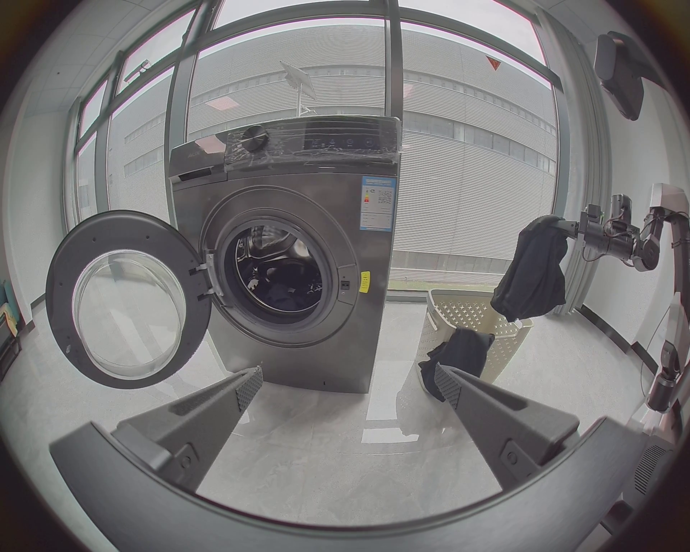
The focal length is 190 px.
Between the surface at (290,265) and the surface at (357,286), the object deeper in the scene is the surface at (290,265).
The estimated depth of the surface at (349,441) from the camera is four hundred sixty-seven millimetres.
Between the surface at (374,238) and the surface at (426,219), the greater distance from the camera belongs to the surface at (426,219).
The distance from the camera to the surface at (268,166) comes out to three hundred thirty-eight millimetres.
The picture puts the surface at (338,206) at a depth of three hundred sixty-seven millimetres.
